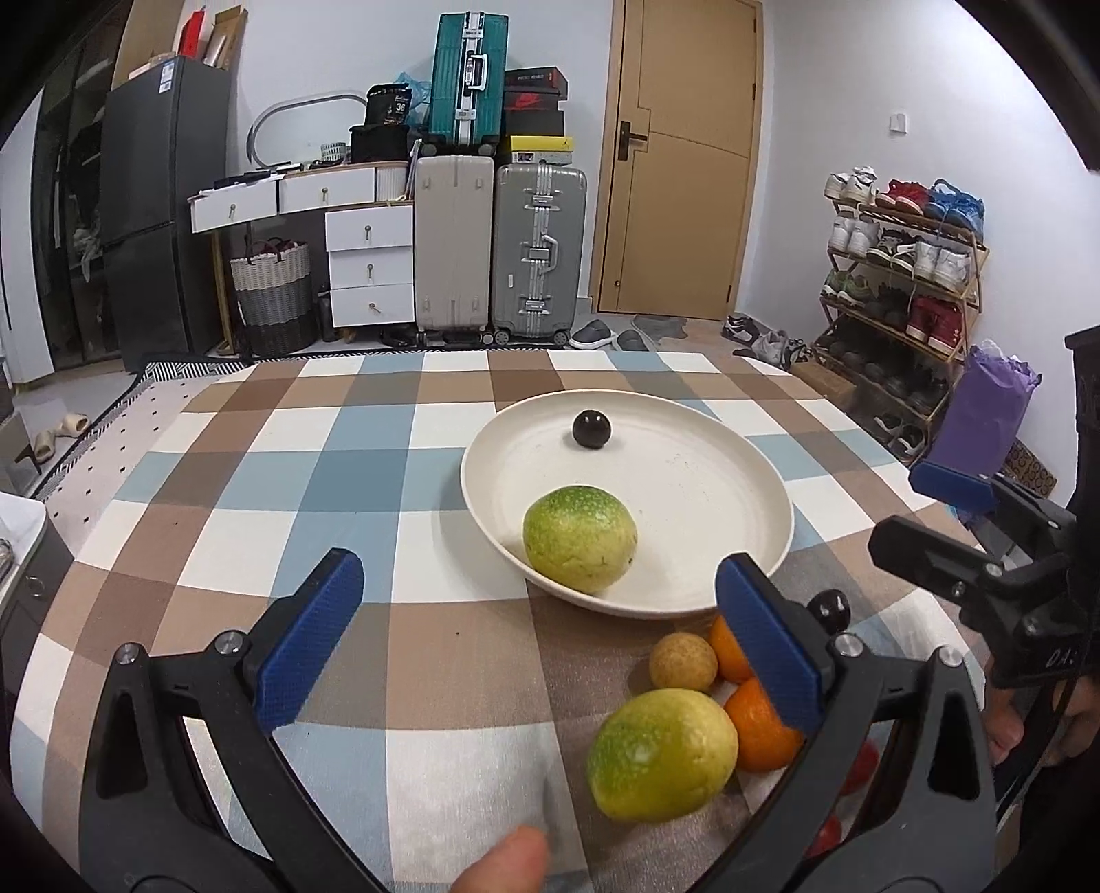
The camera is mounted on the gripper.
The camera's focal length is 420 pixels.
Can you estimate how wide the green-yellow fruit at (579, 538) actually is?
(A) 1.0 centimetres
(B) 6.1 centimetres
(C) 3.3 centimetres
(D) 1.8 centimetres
B

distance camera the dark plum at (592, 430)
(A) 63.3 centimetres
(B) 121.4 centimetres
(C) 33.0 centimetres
C

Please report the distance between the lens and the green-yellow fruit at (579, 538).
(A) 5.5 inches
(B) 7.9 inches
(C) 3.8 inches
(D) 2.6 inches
B

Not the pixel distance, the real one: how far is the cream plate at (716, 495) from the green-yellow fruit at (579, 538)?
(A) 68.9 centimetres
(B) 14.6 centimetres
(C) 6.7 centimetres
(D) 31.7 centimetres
B

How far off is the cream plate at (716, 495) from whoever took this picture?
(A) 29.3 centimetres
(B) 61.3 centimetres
A

